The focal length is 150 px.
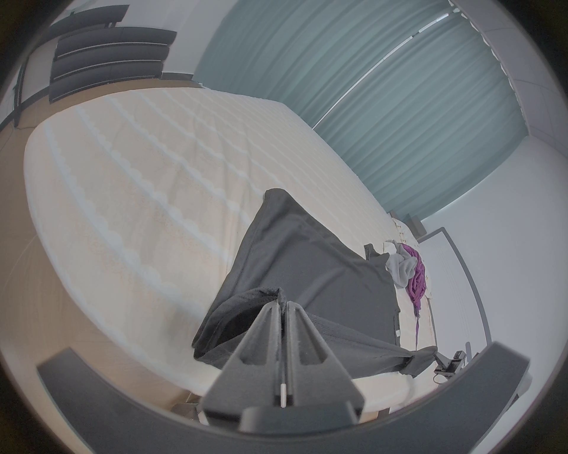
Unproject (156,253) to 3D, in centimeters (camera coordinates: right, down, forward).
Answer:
(-14.2, 3.0, 13.9)

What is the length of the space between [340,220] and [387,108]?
1406 mm

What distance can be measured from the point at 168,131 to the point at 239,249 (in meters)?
0.27

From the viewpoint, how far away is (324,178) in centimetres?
59.2

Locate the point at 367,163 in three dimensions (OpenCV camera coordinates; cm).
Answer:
(86.8, -65.2, 139.1)

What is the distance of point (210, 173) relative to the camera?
0.796 ft

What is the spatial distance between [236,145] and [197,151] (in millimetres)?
114

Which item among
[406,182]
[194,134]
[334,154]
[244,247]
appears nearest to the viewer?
[244,247]

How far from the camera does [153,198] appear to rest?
0.525 ft

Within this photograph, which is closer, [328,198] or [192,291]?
[192,291]

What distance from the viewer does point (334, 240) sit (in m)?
0.37

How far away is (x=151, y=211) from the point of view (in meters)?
0.15

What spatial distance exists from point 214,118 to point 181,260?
15.15 inches

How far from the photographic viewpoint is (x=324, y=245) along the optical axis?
33.1 cm

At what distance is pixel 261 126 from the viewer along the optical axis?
0.49 meters

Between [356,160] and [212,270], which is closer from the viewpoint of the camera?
[212,270]

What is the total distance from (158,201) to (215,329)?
16.9cm

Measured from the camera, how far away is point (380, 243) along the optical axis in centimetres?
66.7

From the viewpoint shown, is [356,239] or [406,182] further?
[406,182]

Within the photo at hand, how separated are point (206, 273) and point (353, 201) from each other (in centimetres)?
69.9

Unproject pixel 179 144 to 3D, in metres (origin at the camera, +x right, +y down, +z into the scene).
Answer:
(-0.192, -0.151, 0.228)

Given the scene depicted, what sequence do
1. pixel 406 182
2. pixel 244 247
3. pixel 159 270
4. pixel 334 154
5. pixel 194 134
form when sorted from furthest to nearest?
pixel 406 182, pixel 334 154, pixel 194 134, pixel 244 247, pixel 159 270

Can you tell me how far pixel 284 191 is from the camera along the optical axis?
0.31 m
